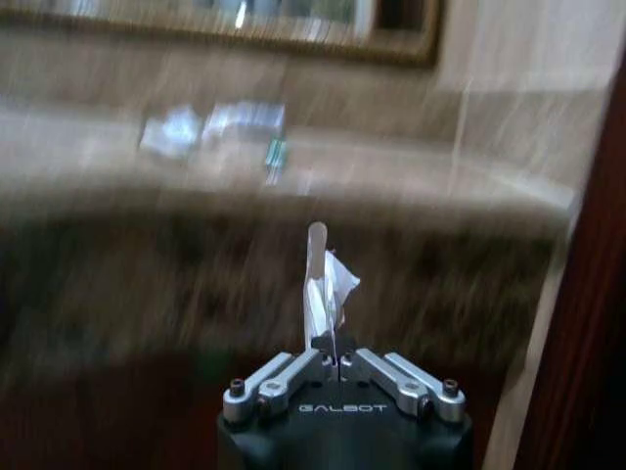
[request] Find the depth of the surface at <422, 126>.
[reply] 68.4 cm
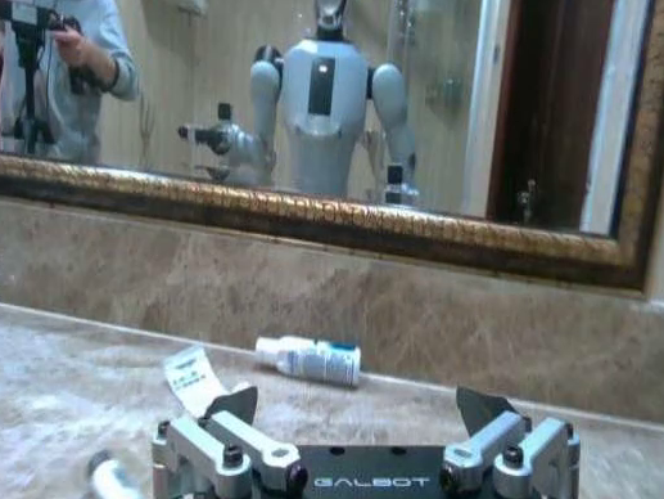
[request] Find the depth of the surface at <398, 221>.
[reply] 54.5 cm
